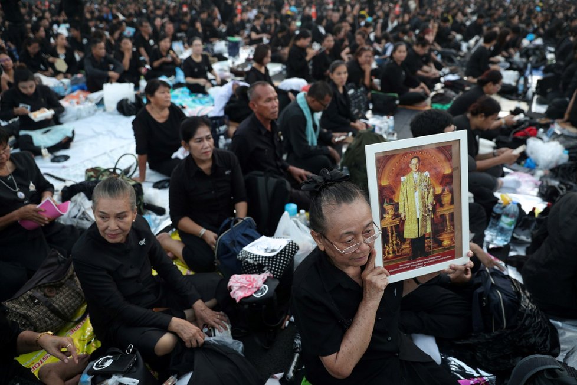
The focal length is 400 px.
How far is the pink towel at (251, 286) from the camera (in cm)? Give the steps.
Endpoints: (230, 296), (271, 275)
Actual size ~ 33.6 cm
Size in pixels = sqrt((271 - 230)**2 + (296 - 275)**2) = 46 px
Depth = focal length * actual size / size in pixels = 400 * 33.6 / 46 = 292.2 cm
